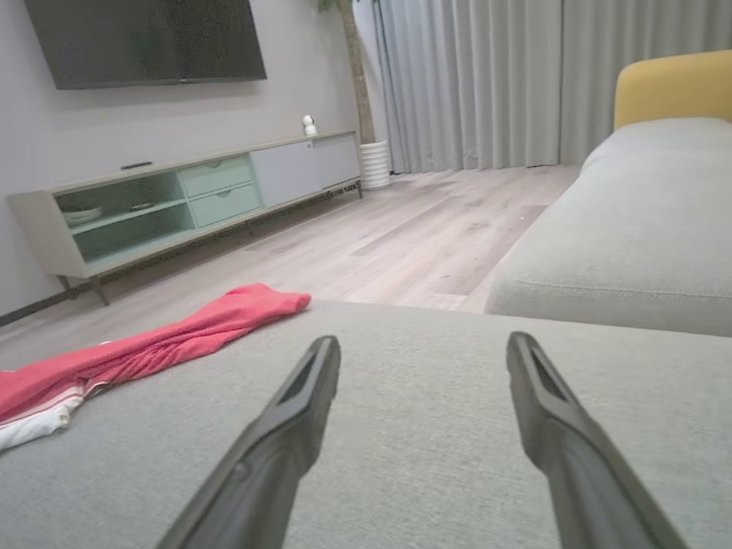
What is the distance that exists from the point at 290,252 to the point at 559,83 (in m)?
2.62

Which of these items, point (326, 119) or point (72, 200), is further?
point (326, 119)

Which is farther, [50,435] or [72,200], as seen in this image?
[72,200]

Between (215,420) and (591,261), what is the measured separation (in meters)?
0.52

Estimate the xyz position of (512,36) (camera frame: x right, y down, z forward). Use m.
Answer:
(1.170, -1.899, 3.354)

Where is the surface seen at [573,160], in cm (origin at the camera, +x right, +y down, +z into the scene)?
(174.1, -96.5, 340.6)

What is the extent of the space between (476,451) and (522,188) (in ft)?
9.23

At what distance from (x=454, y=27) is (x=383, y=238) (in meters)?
2.42

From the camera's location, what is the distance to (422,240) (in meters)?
2.04

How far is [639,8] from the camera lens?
9.276 ft

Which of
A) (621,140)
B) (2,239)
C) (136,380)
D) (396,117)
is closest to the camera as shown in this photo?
(136,380)

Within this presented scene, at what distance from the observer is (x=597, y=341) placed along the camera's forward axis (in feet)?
1.11

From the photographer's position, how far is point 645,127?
193.0cm

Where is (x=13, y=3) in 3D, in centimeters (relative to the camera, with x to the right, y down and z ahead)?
(-143.6, -110.5, 188.9)

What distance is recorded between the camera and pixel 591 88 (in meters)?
3.17

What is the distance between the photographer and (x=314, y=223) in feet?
9.07

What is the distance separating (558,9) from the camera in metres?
3.11

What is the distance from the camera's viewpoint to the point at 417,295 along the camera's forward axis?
1419mm

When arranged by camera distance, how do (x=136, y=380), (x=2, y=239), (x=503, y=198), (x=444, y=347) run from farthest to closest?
1. (x=503, y=198)
2. (x=2, y=239)
3. (x=136, y=380)
4. (x=444, y=347)

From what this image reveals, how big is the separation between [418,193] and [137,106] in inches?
70.61

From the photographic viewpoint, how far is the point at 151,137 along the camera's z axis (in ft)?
7.92

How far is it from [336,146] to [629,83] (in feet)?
6.24

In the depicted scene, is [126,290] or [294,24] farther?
[294,24]
